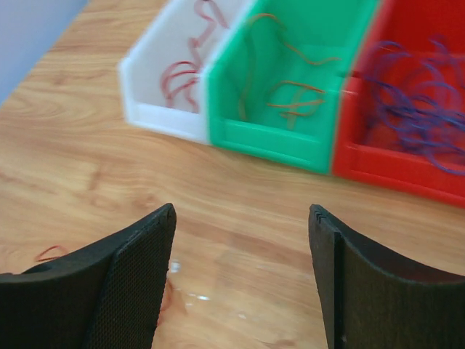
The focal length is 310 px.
Q1. Which side of centre would the red plastic bin @ (x=410, y=19) appear on in a copy of this photo wrongly mirrored left-to-right twice, left or right?
A1. right

Q2. To get the red plastic bin @ (x=410, y=19) more centred, should the arm rotate the camera a bit right?
A2. yes

